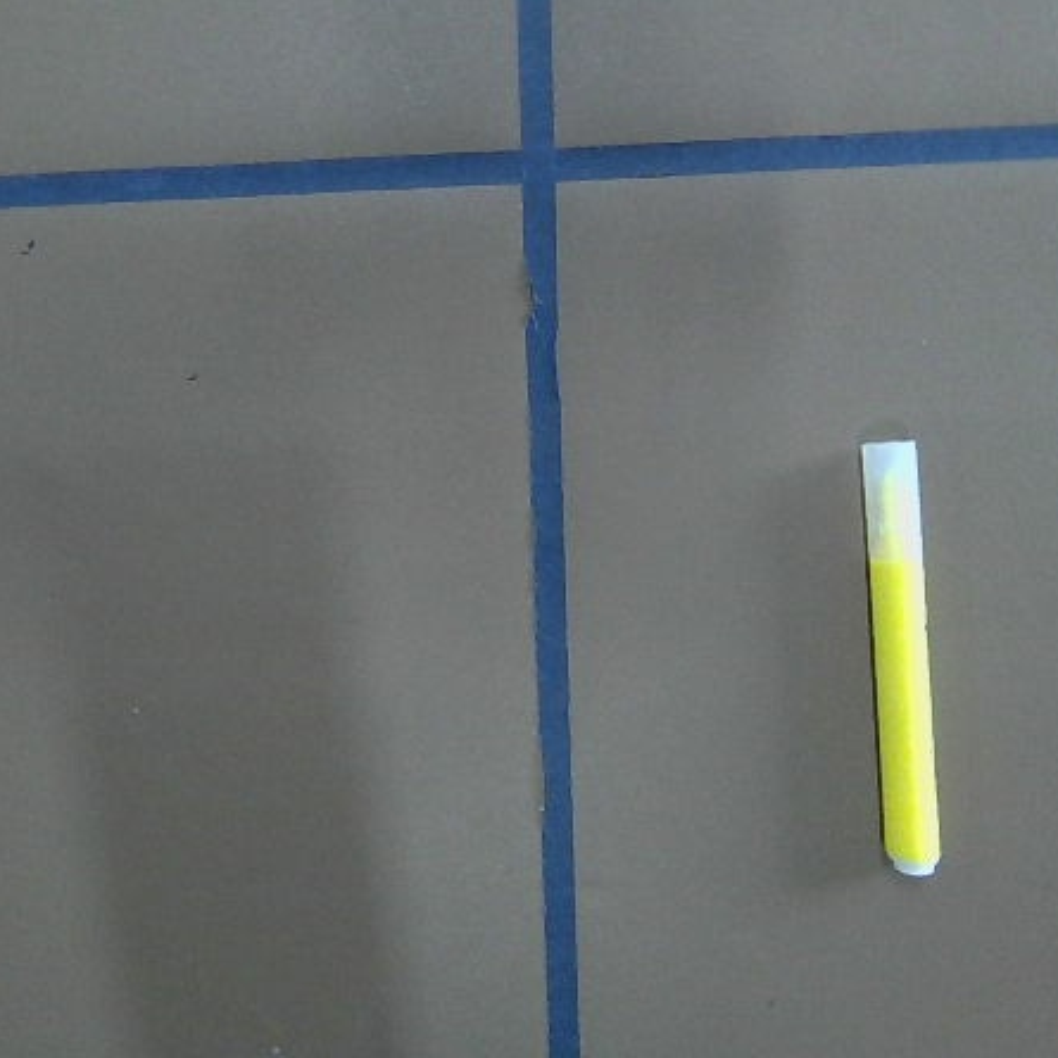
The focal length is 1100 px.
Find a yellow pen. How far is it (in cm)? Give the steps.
Position in the image: (892, 498)
Edges: (888, 444), (913, 876)
Apparent size = √((913 - 888)² + (876 - 444)²) = 433 px
Actual size ≈ 13.3 cm
Depth = focal length × actual size / apparent size = 1100 × 13.3 / 433 = 33.8 cm
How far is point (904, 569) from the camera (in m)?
0.333
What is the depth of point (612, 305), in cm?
33.8
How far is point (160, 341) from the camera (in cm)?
34.4
